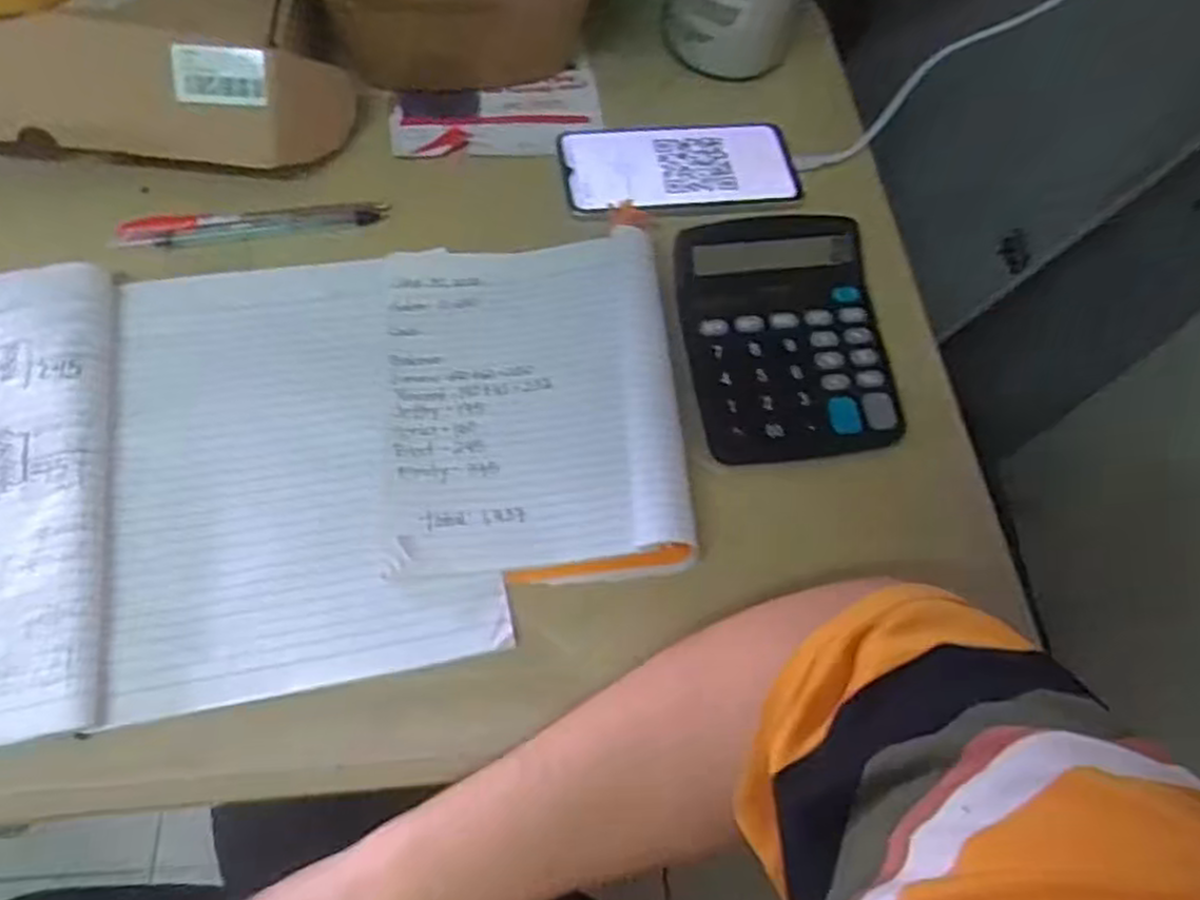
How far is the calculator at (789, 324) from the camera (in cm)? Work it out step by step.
Edge pixels: (760, 215), (809, 460)
Real span across the view ≈ 14.2 cm
Span in the image = √((809 − 760)² + (460 − 215)²) = 250 px
Focal length ≈ 800 px
Depth = focal length × real span ÷ span in the image = 800 × 14.2 ÷ 250 = 45.4 cm
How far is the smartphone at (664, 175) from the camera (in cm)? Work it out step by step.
Edge pixels: (562, 175), (793, 161)
Real span across the view ≈ 15.3 cm
Span in the image = √((793 − 562)² + (175 − 161)²) = 231 px
Depth = focal length × real span ÷ span in the image = 800 × 15.3 ÷ 231 = 53.0 cm
